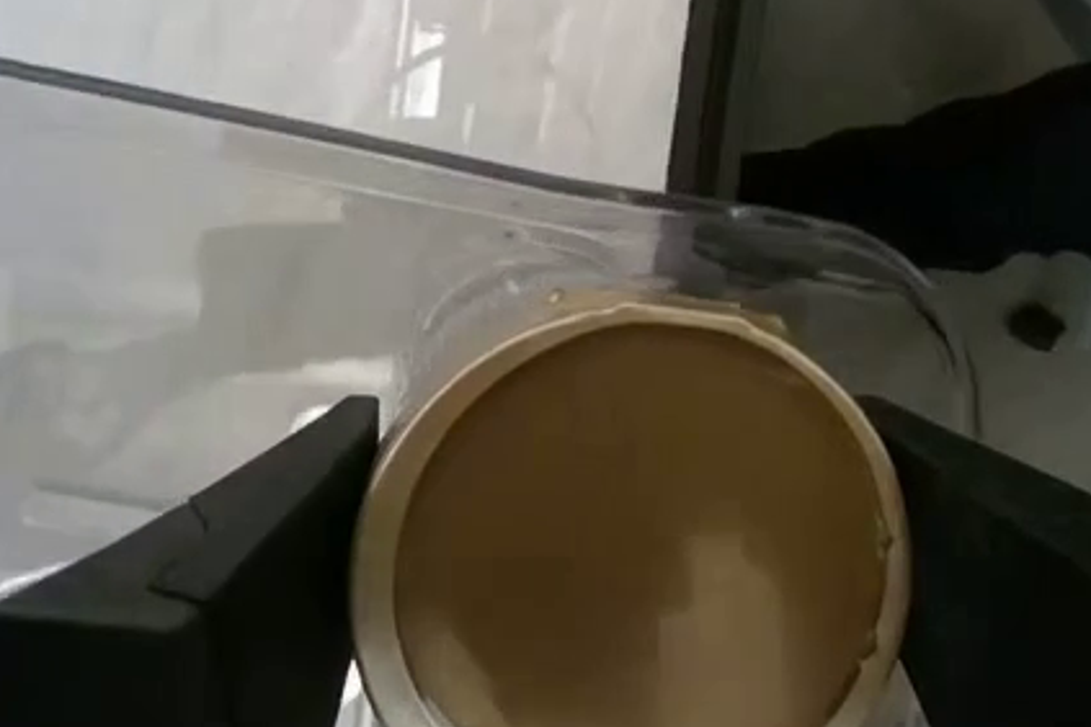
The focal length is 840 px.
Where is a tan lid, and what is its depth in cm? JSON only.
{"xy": [646, 576], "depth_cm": 8.8}
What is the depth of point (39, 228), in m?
0.19
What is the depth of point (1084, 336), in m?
1.22
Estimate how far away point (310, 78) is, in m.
0.19
